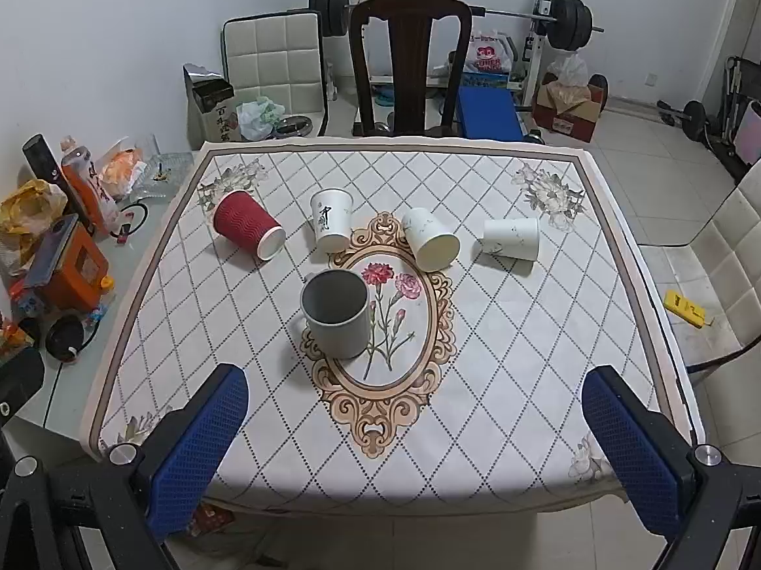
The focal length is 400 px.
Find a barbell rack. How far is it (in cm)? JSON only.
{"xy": [548, 17], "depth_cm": 183.0}
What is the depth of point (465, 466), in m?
0.435
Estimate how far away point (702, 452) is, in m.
0.067
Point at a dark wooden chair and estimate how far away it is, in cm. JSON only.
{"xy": [410, 59], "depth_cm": 129.7}
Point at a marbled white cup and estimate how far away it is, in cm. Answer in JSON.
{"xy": [510, 239], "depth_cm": 61.0}
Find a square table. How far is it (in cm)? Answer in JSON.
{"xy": [483, 397], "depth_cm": 49.6}
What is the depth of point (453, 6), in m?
1.182
